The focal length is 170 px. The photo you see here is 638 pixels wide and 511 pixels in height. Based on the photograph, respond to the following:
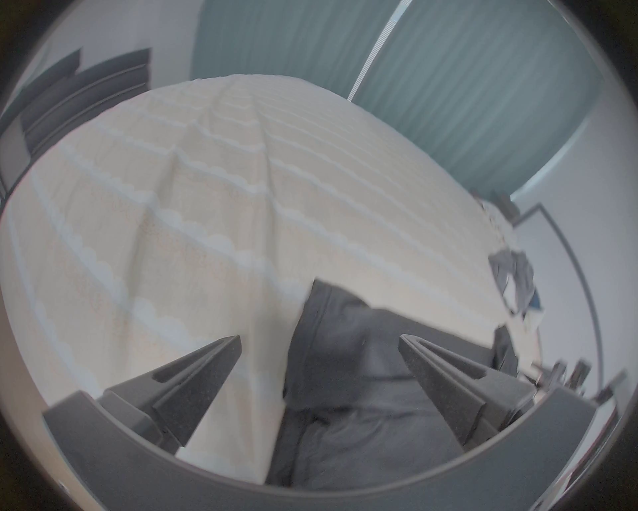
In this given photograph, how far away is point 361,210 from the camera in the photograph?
9.57 inches

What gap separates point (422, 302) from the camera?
20.7cm

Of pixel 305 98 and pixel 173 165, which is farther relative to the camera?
pixel 305 98

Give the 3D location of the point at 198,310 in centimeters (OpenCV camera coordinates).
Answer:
(-8.8, 4.1, 10.8)

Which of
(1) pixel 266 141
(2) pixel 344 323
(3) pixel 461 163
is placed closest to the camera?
(2) pixel 344 323

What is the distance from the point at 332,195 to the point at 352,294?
142mm

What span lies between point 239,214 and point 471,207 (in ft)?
3.40

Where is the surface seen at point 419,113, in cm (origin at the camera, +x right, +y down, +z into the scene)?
(74.6, -105.5, 93.3)

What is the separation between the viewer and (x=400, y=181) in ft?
1.21

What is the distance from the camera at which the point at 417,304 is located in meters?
0.20

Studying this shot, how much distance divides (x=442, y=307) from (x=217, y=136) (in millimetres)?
428

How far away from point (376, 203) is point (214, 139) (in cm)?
27.3

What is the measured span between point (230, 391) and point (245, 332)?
0.04 m

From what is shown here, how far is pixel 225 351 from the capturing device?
0.07 metres

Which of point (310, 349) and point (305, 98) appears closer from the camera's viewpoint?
point (310, 349)

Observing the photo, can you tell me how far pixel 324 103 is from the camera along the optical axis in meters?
0.51

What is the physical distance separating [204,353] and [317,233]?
152mm

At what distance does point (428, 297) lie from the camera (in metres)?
0.22

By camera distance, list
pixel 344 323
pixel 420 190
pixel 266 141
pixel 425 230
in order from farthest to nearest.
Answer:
pixel 420 190 > pixel 425 230 > pixel 266 141 > pixel 344 323

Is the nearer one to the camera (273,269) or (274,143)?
(273,269)

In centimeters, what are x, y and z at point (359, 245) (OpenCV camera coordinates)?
(4.9, -1.3, 20.7)

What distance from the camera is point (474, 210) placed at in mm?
711

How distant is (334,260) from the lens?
0.594 feet
